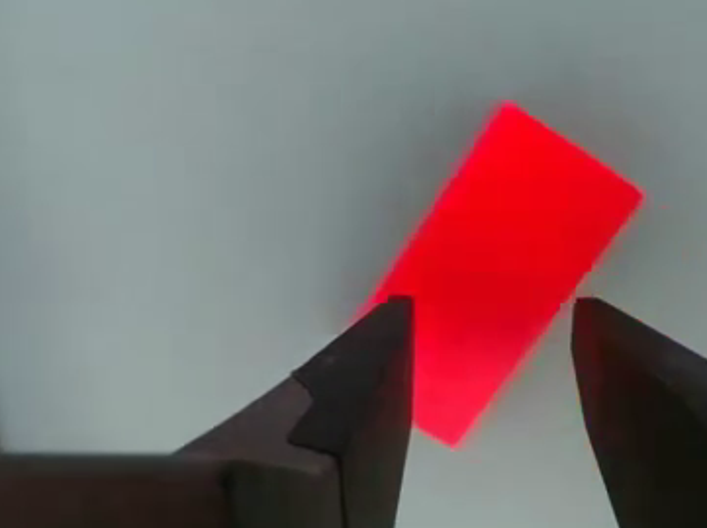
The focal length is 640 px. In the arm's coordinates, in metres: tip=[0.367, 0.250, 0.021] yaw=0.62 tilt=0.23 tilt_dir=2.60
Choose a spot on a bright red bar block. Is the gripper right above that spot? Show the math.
Bright red bar block: at (533, 208)
Going straight down, the gripper lands at: (498, 331)
Error right in the image ≈ 0.006 m
Error up in the image ≈ 0.022 m
Image right, in the arm's axes = (cos(yaw), sin(yaw)) = (cos(0.62), sin(0.62)) = (0.814, 0.581)
Image up, in the arm's axes = (-sin(yaw), cos(yaw)) = (-0.581, 0.814)
Move = error right · image right + error up · image up = 0.006 · (0.814, 0.581) + 0.022 · (-0.581, 0.814) = (-0.008, 0.021) m
Target = tip + move = (0.367, 0.250) + (-0.008, 0.021) = (0.359, 0.271) m
Length of the move = √((-0.008)² + 0.021²) = 0.022 m
Lined up (within 0.02 m)? 0.022 ≥ 0.02, so no
